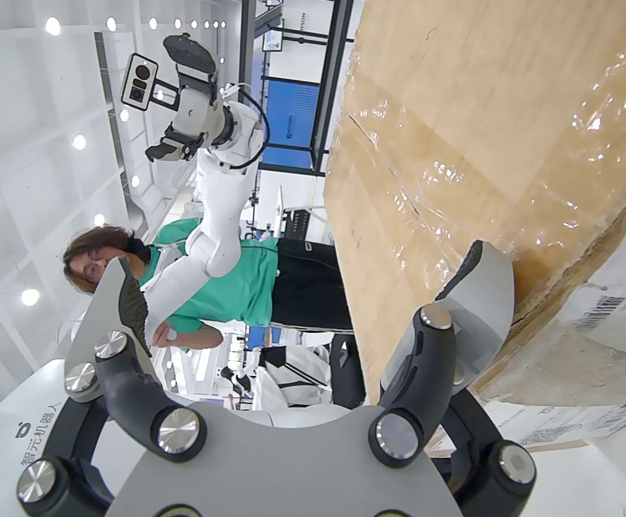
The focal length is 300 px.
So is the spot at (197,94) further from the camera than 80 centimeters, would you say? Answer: No
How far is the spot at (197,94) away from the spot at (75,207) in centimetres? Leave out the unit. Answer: 441.7
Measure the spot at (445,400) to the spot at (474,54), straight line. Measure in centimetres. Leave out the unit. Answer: 11.9
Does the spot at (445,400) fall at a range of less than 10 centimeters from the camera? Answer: Yes
